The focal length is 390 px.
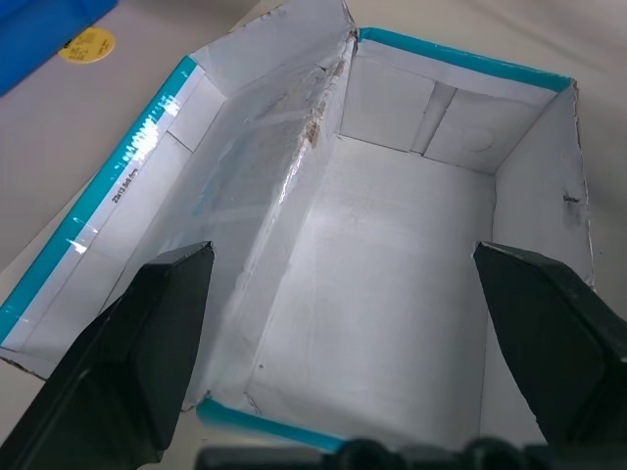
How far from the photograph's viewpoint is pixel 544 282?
72 millimetres

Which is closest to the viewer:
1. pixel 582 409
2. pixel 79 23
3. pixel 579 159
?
pixel 582 409

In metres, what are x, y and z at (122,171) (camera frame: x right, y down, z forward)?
(-0.100, -0.034, 0.201)

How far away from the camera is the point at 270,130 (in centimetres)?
19.0

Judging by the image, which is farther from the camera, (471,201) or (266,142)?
(471,201)

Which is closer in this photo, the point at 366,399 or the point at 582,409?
the point at 582,409

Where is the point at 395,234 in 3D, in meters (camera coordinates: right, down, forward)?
(0.048, -0.001, 0.231)

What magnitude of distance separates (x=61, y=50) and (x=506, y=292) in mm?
382

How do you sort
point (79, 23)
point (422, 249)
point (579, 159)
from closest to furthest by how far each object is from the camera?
1. point (579, 159)
2. point (422, 249)
3. point (79, 23)

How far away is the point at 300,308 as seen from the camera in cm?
20.9

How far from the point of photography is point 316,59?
21.3 cm

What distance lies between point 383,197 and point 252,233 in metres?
0.12

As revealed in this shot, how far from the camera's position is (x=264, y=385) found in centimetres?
19.1

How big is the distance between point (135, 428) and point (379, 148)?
22.9 centimetres

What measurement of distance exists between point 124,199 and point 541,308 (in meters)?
0.20

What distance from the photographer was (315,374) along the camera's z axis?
7.68 inches

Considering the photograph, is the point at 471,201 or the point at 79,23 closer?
the point at 471,201

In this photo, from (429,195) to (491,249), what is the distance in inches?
6.10

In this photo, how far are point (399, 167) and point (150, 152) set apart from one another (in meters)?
0.15

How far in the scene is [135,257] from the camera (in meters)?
0.21

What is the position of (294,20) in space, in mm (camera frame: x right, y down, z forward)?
(-11, -122, 216)

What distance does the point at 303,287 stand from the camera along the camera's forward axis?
21.4cm

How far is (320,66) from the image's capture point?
20.5cm
